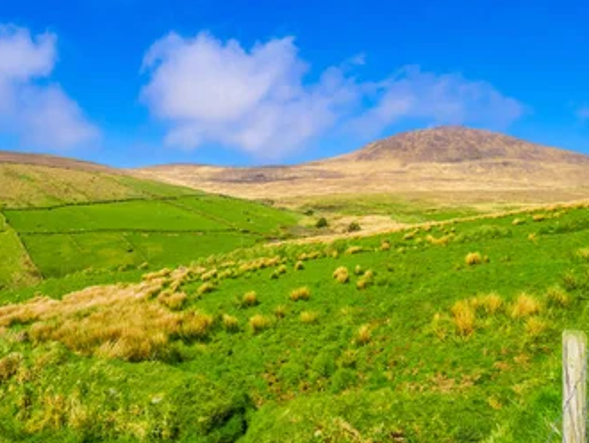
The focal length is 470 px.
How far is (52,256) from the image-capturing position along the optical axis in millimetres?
59670

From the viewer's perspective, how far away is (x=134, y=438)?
952cm

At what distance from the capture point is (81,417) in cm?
994

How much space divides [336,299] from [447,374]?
741 centimetres

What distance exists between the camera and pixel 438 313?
14.8m

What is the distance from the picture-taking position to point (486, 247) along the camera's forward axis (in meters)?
24.8

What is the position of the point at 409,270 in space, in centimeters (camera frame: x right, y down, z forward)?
(478, 224, 2228)

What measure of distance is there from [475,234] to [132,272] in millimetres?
27522

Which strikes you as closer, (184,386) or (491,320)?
(184,386)

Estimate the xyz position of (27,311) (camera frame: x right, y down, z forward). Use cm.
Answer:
(-1366, 469, 2181)

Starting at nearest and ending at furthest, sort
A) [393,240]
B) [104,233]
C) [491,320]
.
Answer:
[491,320], [393,240], [104,233]

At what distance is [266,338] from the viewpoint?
15.7m

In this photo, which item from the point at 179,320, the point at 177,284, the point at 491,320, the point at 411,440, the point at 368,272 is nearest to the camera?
the point at 411,440

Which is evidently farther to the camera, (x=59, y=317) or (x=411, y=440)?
(x=59, y=317)

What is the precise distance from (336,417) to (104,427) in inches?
201

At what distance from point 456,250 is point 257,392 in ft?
51.0

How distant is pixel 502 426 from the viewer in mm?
8425

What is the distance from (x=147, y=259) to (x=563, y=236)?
5015 cm

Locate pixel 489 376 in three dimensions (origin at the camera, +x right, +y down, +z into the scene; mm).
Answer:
(4082, 3410, 11323)

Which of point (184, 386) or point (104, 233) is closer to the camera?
point (184, 386)

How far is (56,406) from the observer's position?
33.6 ft

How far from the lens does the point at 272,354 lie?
14.4 metres

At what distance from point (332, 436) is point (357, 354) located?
5027 mm
